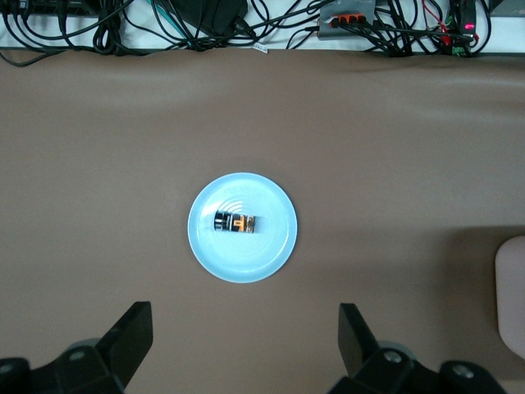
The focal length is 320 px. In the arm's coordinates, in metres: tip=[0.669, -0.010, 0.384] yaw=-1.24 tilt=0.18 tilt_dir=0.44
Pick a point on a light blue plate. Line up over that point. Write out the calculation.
Light blue plate: pixel (239, 258)
Where the gripper would land: (264, 256)
Offset right in the picture: about -0.042 m
Offset up in the picture: about -0.003 m
Picture right, in the arm's axes = (cos(yaw), sin(yaw)) = (cos(-1.24), sin(-1.24)) = (0.325, -0.946)
Picture up, in the arm's axes = (-sin(yaw), cos(yaw)) = (0.946, 0.325)
Move = offset right * picture right + offset up * picture up = -0.042 * (0.325, -0.946) + (-0.003) * (0.946, 0.325) = (-0.016, 0.039) m
Target = tip + move = (0.669, -0.010) + (-0.016, 0.039) = (0.653, 0.029) m
Length of the move = sqrt((-0.016)^2 + 0.039^2) = 0.042 m
Lined up before the move (within 0.02 m)? 0.042 >= 0.02, so no
